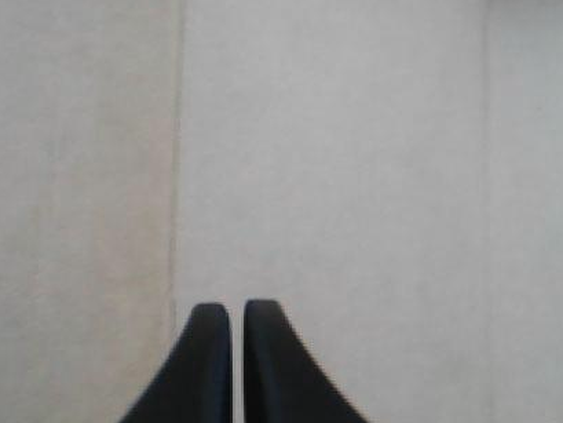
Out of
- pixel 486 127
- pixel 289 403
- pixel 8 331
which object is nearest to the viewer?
pixel 289 403

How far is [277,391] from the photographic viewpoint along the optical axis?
87mm

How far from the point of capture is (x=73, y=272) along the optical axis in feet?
0.790

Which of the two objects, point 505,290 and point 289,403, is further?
point 505,290

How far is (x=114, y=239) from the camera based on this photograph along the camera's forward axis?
0.248 meters

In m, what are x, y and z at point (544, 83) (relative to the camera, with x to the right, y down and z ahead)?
(0.143, -0.070, 0.382)

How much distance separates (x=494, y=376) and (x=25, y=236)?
0.242m

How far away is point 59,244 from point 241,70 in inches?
4.01

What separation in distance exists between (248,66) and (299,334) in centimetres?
11.5

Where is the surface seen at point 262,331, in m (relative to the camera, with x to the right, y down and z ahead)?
(-0.003, 0.018, 0.103)

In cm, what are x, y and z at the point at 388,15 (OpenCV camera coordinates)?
(5.1, -9.3, 32.3)

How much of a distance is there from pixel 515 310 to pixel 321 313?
12.2 cm

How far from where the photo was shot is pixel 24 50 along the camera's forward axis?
0.230 metres

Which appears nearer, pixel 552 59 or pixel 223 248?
pixel 223 248

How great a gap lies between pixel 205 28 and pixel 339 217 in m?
0.101

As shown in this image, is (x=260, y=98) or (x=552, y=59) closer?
(x=260, y=98)

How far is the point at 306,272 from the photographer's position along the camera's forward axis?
11.57 inches

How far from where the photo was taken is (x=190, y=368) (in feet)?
0.303

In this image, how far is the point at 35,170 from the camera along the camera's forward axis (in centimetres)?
23.2

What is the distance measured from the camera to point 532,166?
1.229 ft

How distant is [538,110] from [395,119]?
0.335 feet

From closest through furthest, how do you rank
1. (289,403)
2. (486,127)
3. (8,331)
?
1. (289,403)
2. (8,331)
3. (486,127)

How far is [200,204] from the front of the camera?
267mm
